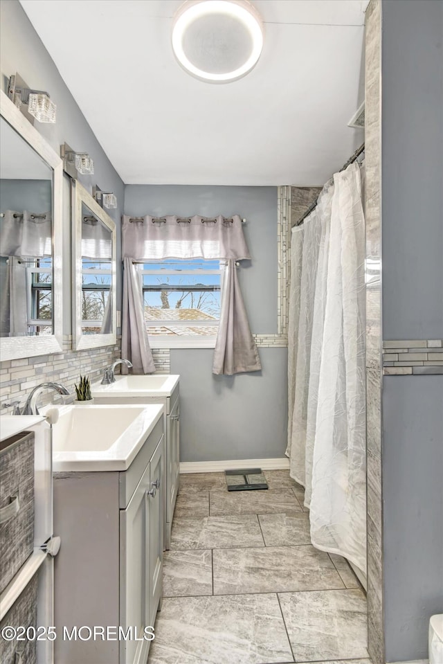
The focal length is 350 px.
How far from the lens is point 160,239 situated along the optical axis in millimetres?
2906

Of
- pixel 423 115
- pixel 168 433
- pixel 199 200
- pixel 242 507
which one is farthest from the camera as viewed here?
pixel 199 200

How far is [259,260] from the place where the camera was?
3.01m

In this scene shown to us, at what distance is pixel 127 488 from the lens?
35.9 inches

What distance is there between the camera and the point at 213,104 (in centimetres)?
189

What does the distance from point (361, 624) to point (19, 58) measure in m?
2.59

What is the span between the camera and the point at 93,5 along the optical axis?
1.33 meters

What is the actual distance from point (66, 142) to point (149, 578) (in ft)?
6.30

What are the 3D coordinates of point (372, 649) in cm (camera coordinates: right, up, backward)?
(55, -116, -128)

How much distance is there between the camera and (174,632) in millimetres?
1399

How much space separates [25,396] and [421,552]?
5.00 ft

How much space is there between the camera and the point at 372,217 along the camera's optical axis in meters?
1.27

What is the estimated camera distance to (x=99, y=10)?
1348mm

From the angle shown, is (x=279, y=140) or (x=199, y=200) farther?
(x=199, y=200)

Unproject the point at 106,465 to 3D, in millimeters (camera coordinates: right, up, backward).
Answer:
(-288, -336, -884)

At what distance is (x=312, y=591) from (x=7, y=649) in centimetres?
138

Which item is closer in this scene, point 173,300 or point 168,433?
point 168,433

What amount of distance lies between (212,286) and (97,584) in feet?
7.90

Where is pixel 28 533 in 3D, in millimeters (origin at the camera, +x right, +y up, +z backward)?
(-434, -453, -791)

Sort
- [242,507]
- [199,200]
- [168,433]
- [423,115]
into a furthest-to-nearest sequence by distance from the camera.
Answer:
[199,200] → [242,507] → [168,433] → [423,115]

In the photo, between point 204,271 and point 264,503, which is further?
point 204,271

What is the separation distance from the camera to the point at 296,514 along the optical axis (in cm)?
230

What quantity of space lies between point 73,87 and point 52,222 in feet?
2.62
